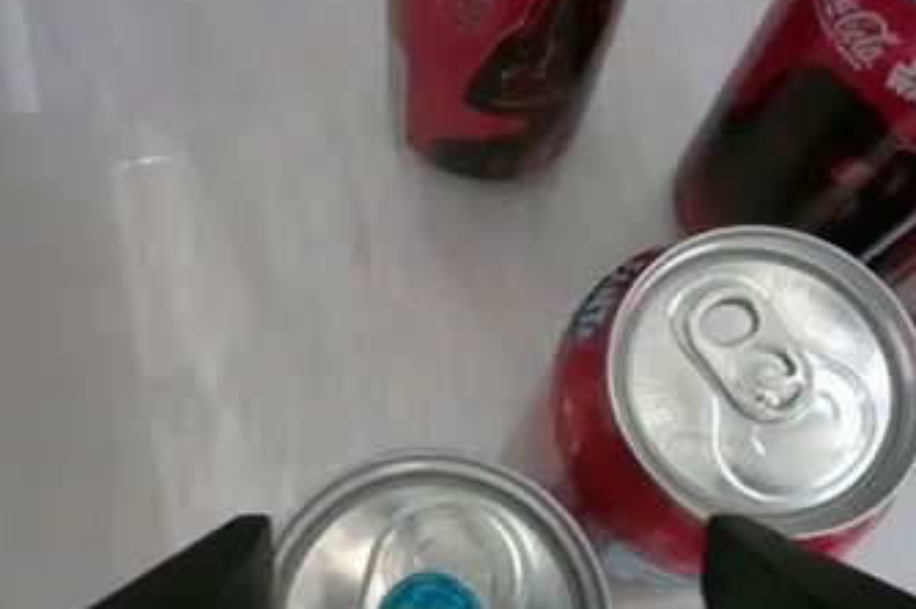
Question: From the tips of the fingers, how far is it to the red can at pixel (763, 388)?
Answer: roughly 65 mm

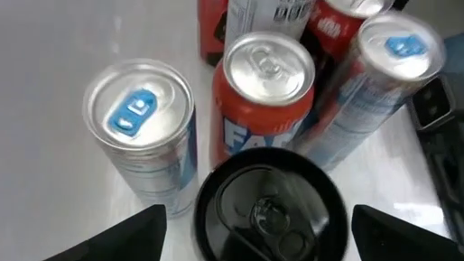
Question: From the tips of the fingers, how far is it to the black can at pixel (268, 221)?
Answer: roughly 7 mm

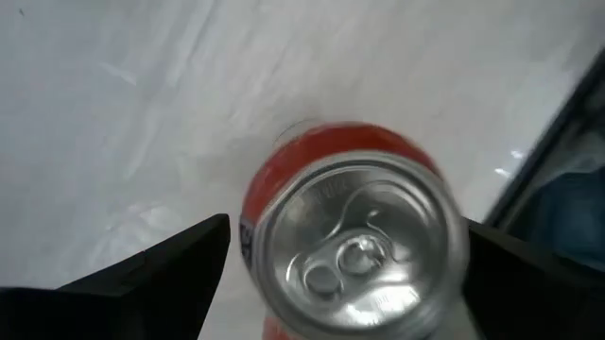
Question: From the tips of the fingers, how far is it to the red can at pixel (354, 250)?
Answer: roughly 43 mm

